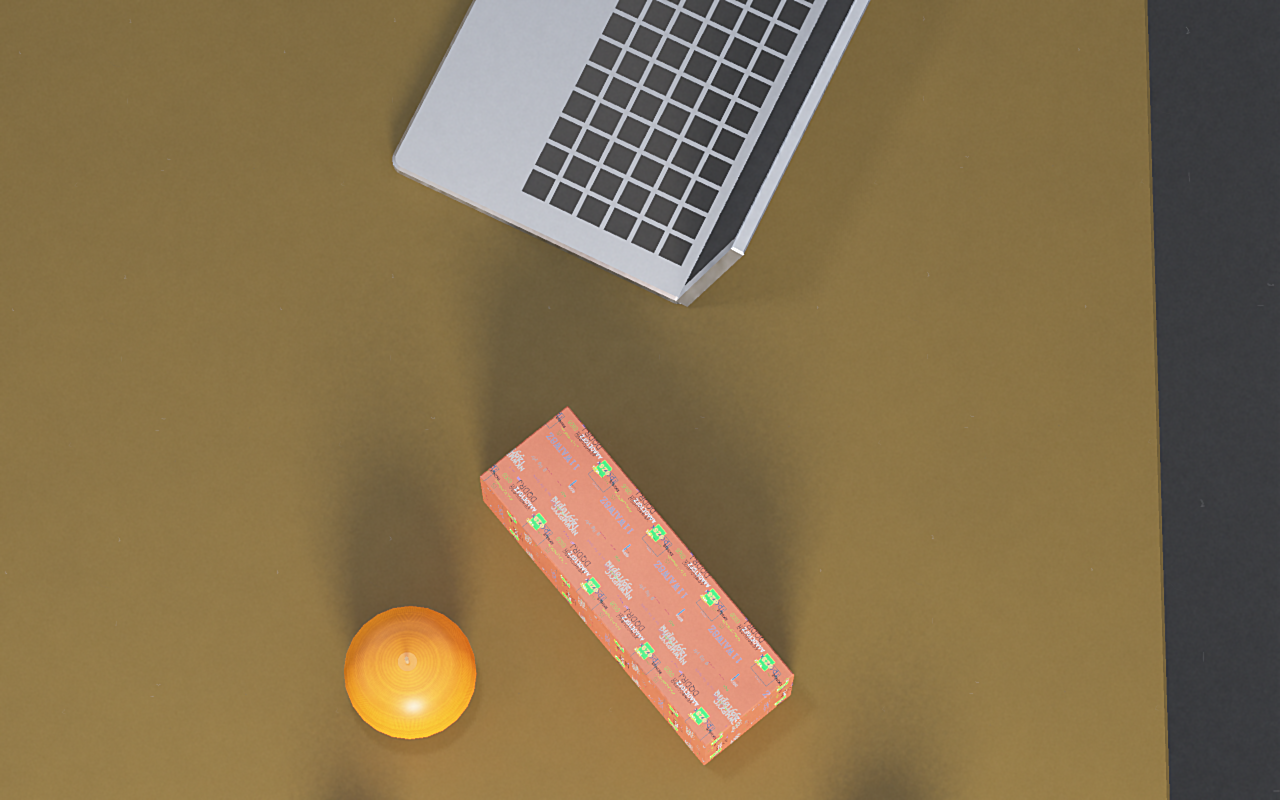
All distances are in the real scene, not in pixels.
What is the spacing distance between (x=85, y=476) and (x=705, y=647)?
0.41 metres

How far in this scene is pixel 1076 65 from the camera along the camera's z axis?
3.09 m

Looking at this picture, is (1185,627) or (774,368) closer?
(774,368)

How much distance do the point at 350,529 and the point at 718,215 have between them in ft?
0.99

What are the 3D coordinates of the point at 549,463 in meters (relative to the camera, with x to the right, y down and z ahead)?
(-0.055, 0.038, 2.959)

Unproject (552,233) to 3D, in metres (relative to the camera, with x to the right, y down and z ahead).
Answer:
(-0.055, -0.104, 3.056)

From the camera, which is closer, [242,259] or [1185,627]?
[242,259]

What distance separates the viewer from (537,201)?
3.06 m

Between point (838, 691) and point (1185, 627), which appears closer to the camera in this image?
point (838, 691)

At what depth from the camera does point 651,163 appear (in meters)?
3.06

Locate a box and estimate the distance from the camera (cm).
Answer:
(636, 585), 294.2 cm

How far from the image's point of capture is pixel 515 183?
306.3 cm

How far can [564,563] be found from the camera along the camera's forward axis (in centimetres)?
294.5

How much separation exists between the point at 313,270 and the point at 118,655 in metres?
0.27

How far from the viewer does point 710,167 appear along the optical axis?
3064 mm

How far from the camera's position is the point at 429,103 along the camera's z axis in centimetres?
307.5

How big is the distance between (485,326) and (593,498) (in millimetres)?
161

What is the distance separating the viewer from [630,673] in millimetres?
2991
